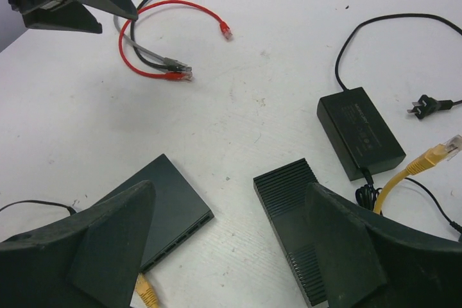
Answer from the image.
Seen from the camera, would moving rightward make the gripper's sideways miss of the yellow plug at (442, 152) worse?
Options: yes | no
no

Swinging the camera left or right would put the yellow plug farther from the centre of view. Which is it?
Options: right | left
left

